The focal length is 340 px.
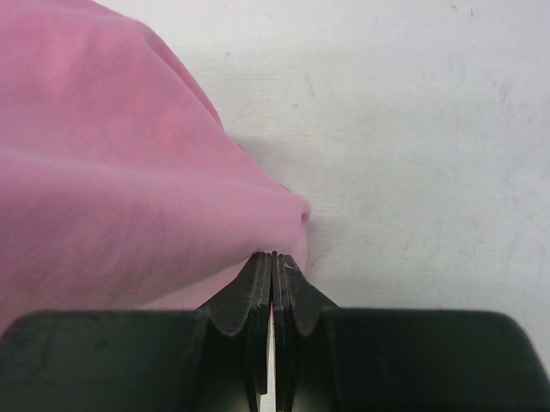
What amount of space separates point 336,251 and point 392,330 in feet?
0.834

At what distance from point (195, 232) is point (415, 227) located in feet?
0.638

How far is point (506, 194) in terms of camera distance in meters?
0.272

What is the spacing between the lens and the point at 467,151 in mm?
281

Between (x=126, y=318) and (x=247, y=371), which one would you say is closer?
(x=126, y=318)

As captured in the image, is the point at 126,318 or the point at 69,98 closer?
the point at 126,318

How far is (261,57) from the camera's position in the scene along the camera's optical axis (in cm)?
31.8

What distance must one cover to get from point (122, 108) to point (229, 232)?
86 mm

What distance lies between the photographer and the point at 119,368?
30 mm

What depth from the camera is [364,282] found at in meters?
0.275

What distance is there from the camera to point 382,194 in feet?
0.933

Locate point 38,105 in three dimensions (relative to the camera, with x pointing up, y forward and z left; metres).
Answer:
(0.047, 0.158, 0.111)

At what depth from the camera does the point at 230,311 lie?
0.083 meters

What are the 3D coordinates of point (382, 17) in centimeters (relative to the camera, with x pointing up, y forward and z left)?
(17.3, 30.9, -10.1)

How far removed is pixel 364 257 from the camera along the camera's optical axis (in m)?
0.278

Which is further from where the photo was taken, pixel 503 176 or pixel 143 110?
pixel 503 176

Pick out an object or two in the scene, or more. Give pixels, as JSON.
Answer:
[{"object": "pink fabric", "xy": [112, 172]}]

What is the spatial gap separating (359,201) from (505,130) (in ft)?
0.445
